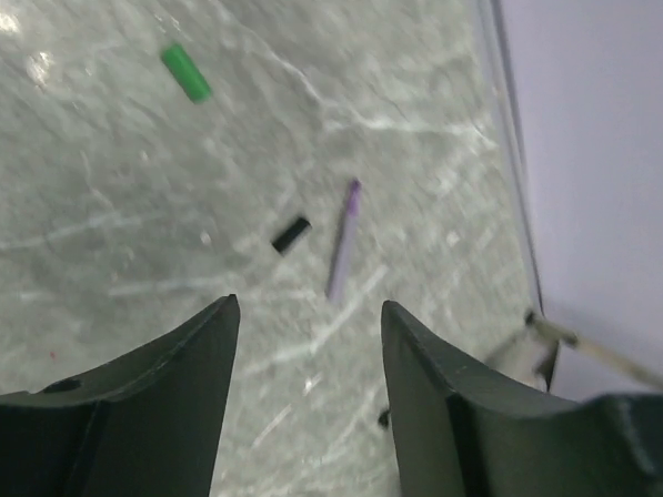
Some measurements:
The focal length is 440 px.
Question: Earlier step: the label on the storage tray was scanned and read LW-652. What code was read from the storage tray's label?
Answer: The storage tray's label read LW-652.

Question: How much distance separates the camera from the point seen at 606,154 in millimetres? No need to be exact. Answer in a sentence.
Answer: In this image, the depth of the point seen at 606,154 is roughly 401 millimeters.

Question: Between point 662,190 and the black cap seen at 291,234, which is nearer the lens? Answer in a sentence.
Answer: Looking at the black cap seen at 291,234 and point 662,190, what sits nearer the lens is the black cap seen at 291,234.

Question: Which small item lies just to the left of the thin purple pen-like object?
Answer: A small black piece

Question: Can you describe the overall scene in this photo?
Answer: A dark two-fingered gripper reaches in from the bottom of the view over a grey, marbled surface. A small green piece, a small black piece and a thin purple pen-like item lie spread out on it. A smooth pale panel runs along the right side.

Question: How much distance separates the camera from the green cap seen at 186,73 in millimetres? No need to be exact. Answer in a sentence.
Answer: The scene depth at the green cap seen at 186,73 is 237 millimeters.

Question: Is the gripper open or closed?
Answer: Open

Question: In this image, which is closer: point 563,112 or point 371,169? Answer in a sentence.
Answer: Between point 563,112 and point 371,169, the one closer to the camera is point 371,169.

